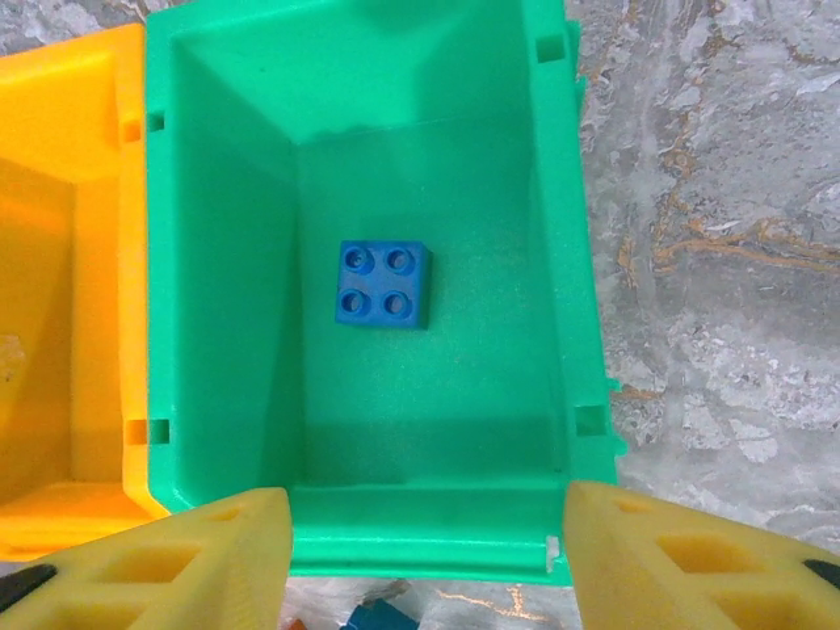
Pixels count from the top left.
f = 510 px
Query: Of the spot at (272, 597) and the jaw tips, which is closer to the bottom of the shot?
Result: The spot at (272, 597).
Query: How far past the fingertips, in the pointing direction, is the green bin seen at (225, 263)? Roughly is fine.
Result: ~87 millimeters.
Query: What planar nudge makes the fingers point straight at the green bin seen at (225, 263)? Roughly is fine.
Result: Left 64 millimeters and up 17 millimeters.
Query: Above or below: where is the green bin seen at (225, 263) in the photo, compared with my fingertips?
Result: Above.
